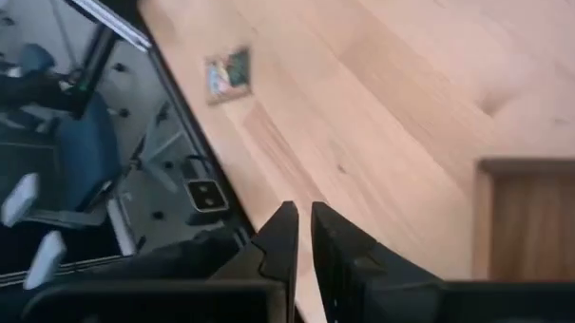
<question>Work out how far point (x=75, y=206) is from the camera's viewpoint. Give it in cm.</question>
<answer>Approx. 136.4 cm.</answer>
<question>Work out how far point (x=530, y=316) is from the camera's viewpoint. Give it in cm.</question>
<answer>Approx. 3.6 cm.</answer>
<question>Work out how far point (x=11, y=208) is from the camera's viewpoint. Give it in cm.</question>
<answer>Approx. 107.5 cm.</answer>
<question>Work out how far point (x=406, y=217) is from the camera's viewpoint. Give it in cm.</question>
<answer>Approx. 24.7 cm.</answer>
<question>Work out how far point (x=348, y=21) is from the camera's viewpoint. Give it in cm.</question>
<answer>Approx. 29.1 cm.</answer>
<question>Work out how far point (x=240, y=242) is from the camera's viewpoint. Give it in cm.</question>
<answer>Approx. 34.5 cm.</answer>
